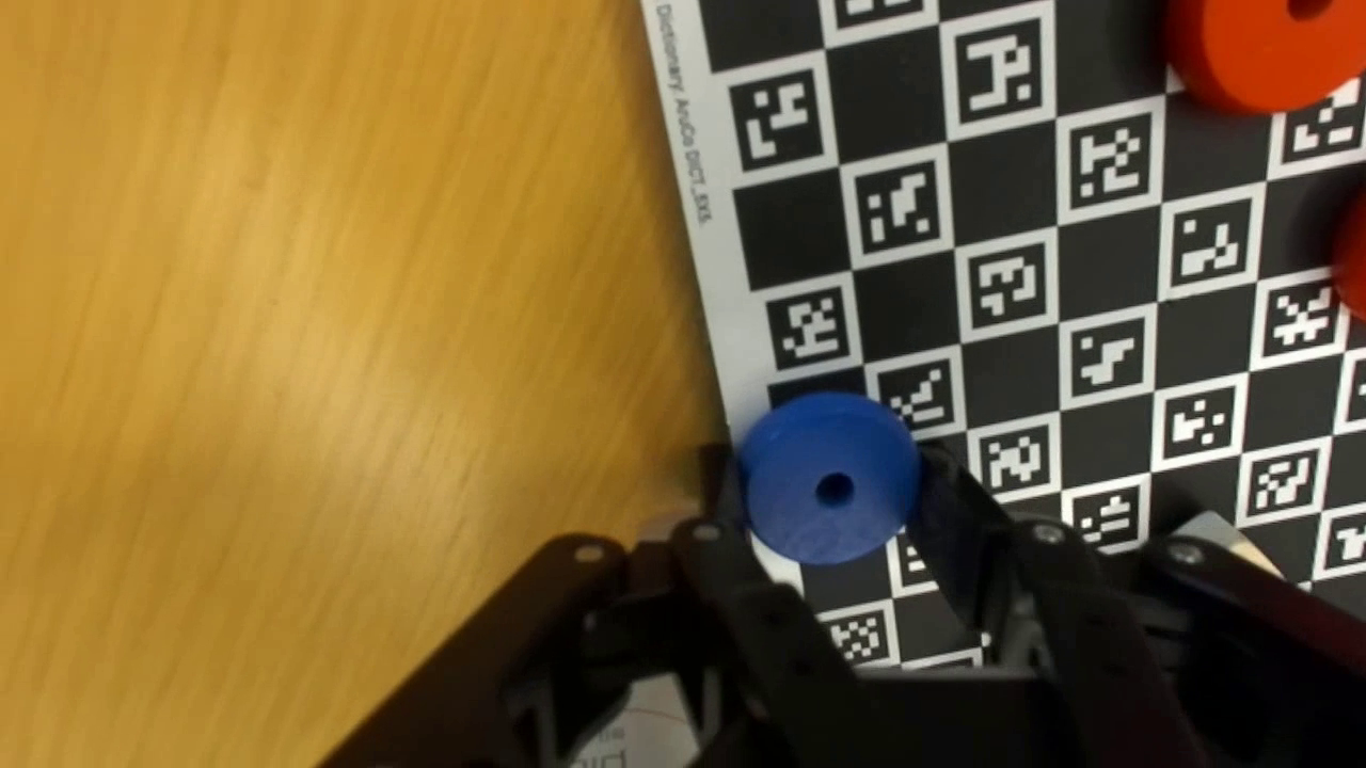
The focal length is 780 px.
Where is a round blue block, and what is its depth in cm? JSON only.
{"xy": [827, 451], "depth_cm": 15.4}
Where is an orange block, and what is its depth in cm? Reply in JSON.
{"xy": [1264, 54], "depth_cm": 12.9}
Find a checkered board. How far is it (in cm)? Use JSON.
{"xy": [1012, 243], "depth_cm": 15.1}
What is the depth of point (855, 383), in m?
0.161
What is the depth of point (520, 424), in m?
0.163
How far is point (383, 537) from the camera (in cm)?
17.0
